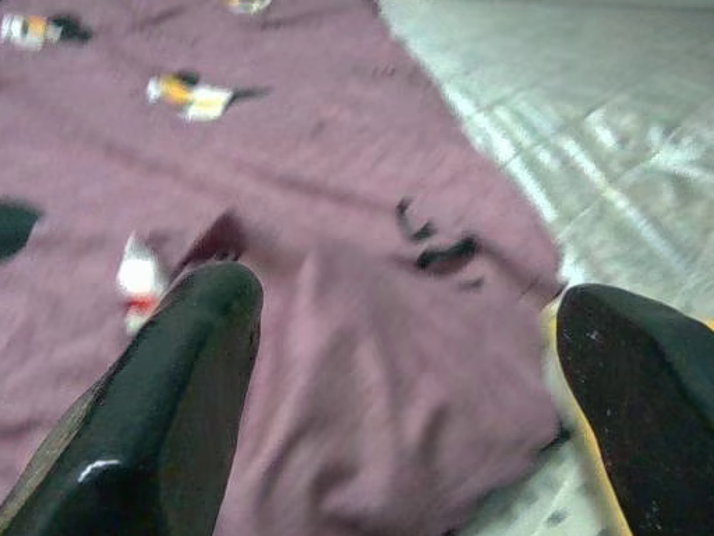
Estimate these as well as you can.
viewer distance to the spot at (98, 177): 44 cm.
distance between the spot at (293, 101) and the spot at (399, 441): 46 cm.
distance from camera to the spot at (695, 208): 50 cm.
